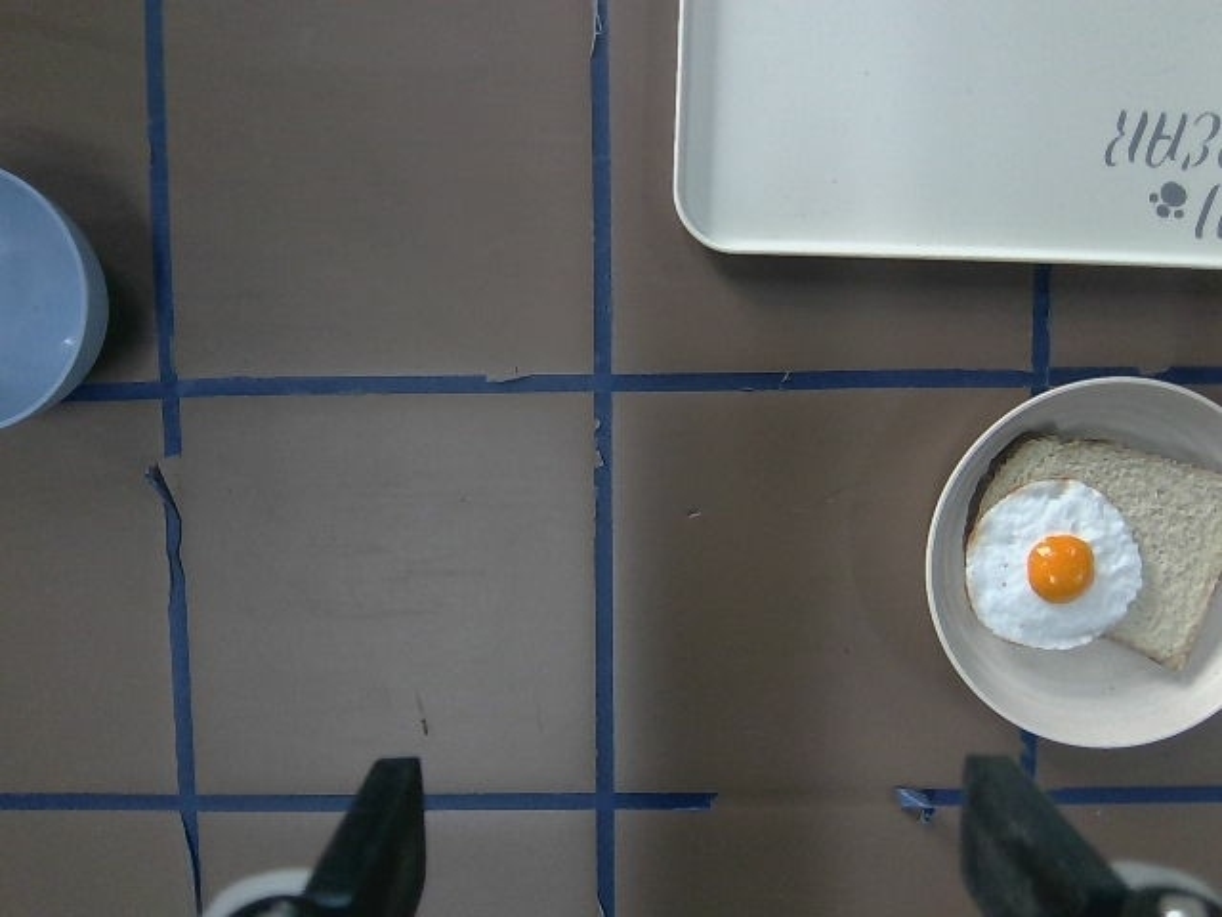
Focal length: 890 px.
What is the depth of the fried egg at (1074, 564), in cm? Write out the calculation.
True size ≈ 9.2 cm
Edges: (967, 564), (1140, 564)
Size in pixels = 1140 - 967 = 173 px
Distance from the camera = focal length * true size / size in pixels = 890 * 9.2 / 173 = 47.3 cm
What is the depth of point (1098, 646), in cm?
50.2
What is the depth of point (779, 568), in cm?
50.1
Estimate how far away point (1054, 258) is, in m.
0.477
